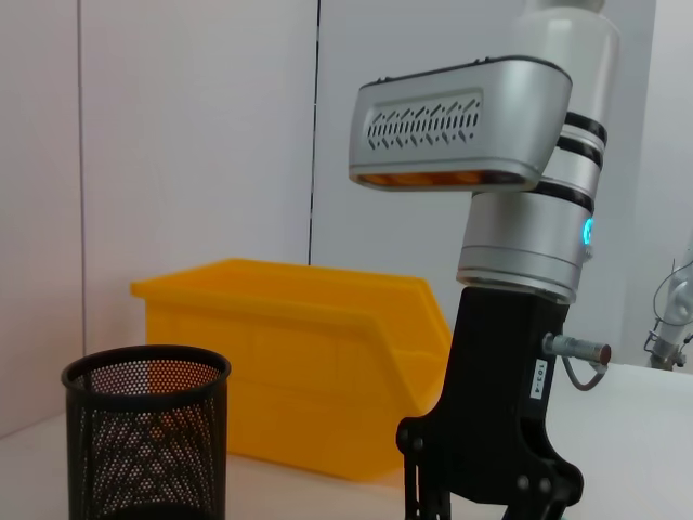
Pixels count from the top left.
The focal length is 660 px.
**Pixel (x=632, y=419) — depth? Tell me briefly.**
Roughly 0.576 meters from the viewpoint.

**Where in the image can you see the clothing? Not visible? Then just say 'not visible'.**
not visible

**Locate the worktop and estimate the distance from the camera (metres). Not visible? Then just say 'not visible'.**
(x=639, y=434), 0.544 meters

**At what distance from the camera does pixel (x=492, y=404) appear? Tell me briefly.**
About 0.264 meters from the camera.

